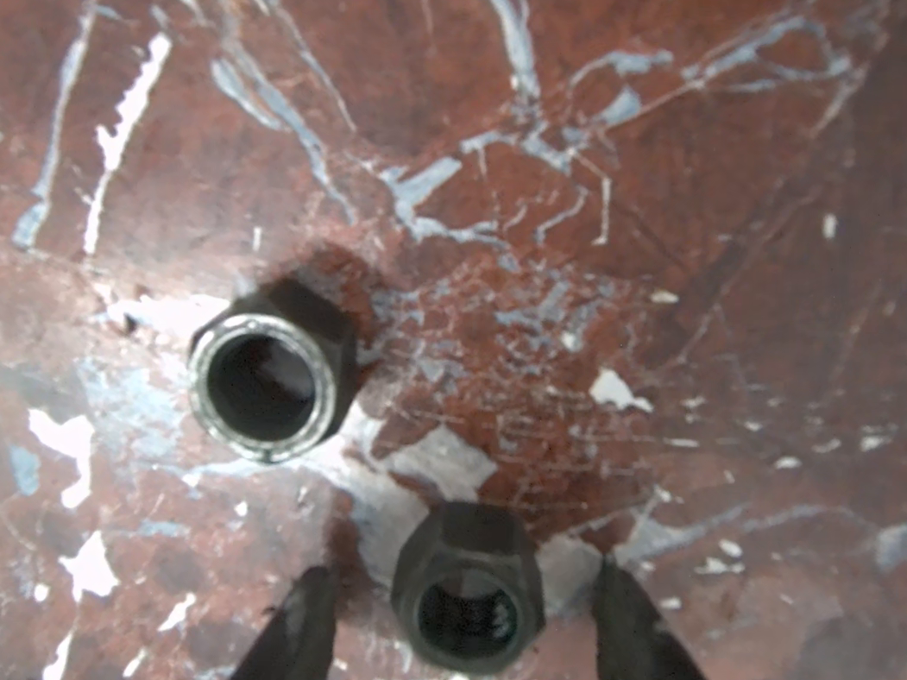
- Report the depth value at the black nut @ <469, 605>. [metres] A rough figure will do. Return JSON.
- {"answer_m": 0.09}
- Find the true width of the black nut @ <469, 605>. [metres] A rough figure will do. Return JSON.
- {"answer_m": 0.02}
